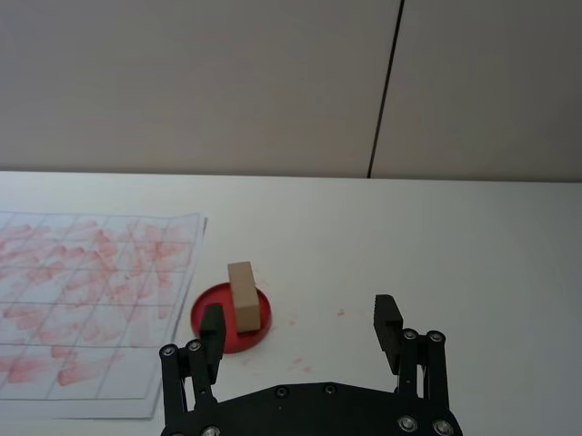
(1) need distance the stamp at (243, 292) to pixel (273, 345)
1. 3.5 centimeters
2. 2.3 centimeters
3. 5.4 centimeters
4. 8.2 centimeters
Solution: 3
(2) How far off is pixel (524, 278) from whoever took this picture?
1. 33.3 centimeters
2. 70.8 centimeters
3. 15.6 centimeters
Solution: 1
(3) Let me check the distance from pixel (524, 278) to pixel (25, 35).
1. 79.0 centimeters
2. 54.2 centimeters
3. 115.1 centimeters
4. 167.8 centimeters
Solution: 2
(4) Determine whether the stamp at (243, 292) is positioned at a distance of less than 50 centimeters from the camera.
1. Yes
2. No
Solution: 1
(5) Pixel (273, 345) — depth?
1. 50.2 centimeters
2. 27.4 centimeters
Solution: 2
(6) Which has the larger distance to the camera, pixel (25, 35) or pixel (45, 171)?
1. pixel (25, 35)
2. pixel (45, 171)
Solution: 2
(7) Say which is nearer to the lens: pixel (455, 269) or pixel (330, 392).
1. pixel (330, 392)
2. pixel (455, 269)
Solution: 1
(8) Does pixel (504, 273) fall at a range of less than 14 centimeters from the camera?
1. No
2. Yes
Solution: 1
